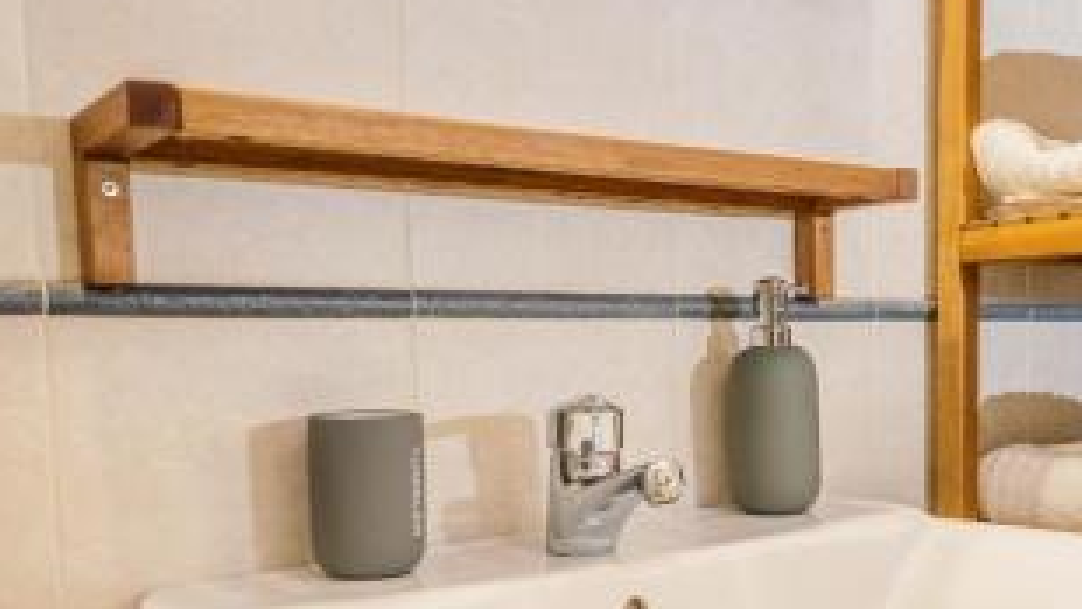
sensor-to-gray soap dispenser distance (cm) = 116.5
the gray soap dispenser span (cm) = 16.7
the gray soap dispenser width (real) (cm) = 6.5
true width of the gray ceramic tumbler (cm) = 6.6
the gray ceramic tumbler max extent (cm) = 9.9
